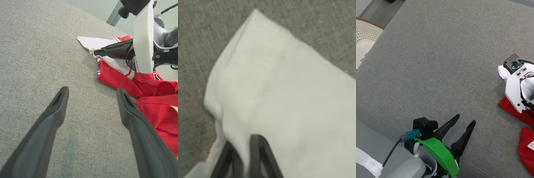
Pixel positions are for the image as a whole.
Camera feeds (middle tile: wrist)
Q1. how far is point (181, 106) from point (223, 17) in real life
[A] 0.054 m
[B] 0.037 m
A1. B

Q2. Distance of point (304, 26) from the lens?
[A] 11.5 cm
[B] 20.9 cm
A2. A

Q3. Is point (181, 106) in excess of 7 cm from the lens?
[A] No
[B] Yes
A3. B

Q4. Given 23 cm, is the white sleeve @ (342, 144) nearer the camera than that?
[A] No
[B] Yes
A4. B

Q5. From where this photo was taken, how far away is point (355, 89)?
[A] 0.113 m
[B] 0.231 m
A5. A

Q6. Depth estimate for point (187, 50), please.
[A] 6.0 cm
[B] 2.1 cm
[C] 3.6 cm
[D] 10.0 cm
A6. D

